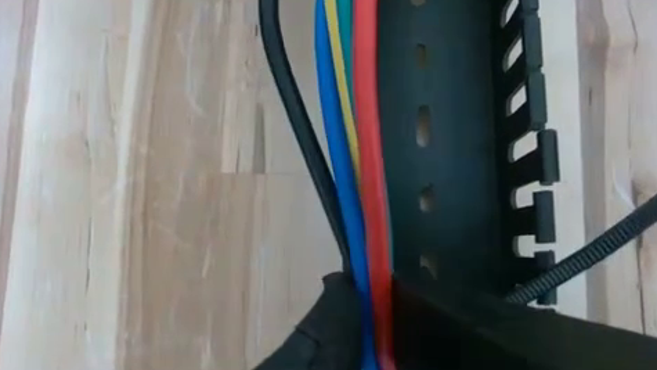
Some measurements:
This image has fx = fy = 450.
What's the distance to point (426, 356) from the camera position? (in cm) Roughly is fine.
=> It's roughly 7 cm from the lens.
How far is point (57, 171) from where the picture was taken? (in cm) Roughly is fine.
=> It's 18 cm away.
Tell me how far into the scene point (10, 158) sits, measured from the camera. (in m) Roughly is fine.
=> Roughly 0.19 m from the viewpoint.
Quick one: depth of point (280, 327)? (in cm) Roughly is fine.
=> It's 16 cm away.
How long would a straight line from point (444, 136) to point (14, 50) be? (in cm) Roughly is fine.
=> It comes to 19 cm.
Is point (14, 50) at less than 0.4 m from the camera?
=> yes
